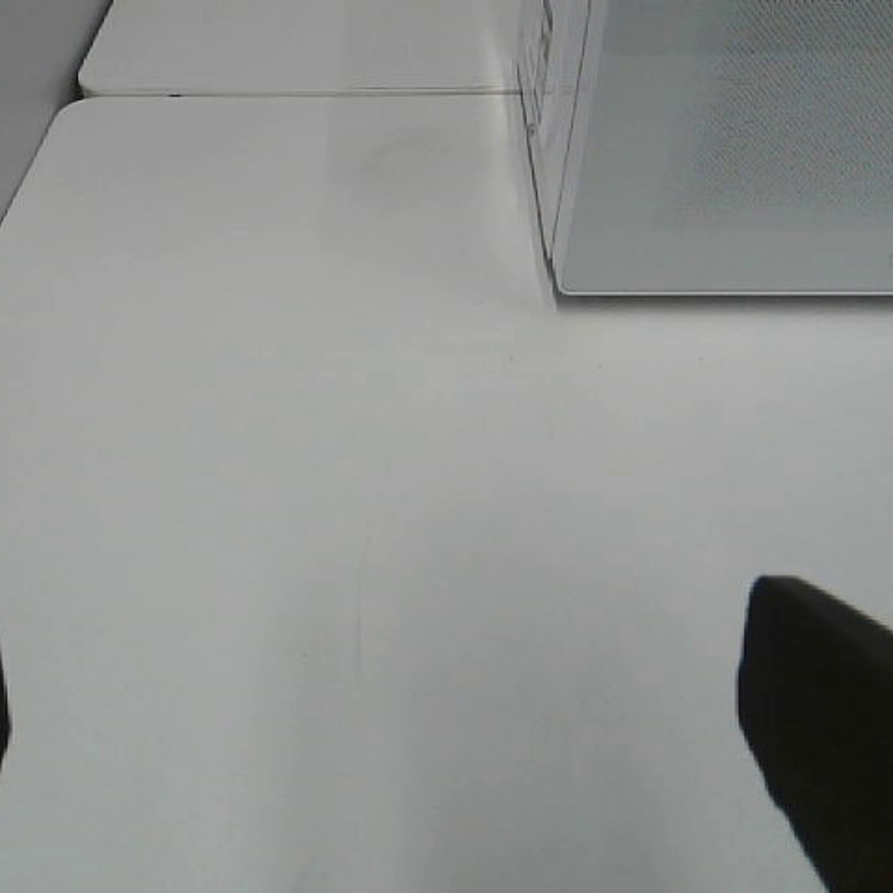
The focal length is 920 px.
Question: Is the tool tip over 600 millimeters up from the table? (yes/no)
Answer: no

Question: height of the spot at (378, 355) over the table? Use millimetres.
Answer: about 0 millimeters

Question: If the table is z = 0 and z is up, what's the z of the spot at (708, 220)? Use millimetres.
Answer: about 65 millimeters

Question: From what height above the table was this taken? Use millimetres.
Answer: about 356 millimeters

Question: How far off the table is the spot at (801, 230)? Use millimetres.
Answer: about 56 millimeters

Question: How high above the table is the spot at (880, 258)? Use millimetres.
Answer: about 37 millimeters

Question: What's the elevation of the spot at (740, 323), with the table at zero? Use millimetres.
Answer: about 0 millimeters

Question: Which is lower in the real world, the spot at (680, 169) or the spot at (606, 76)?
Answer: the spot at (680, 169)

